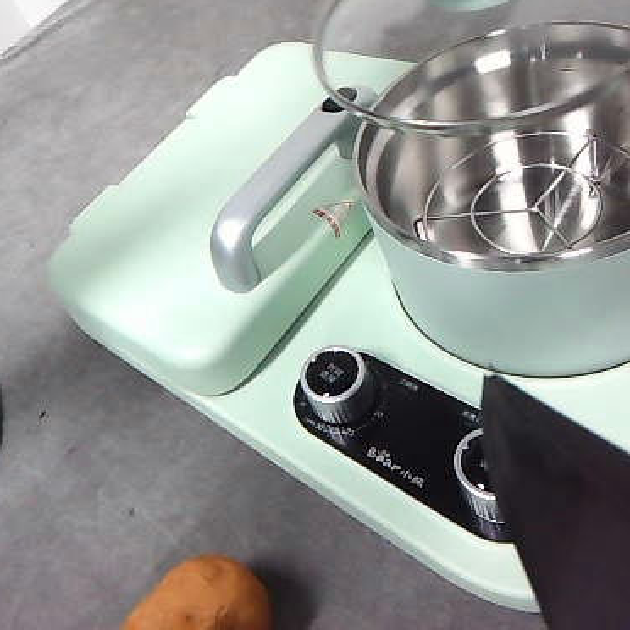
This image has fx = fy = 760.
The separation between the fingertips and the potato located at 197,595 measures 26.8 centimetres.
Compared with the fingertips, the steamer located at 552,232 sits off to the side by 14.9 centimetres right.
Depth-wise, along the approach, the steamer located at 552,232 lies in front of the fingers by 23.5 centimetres.
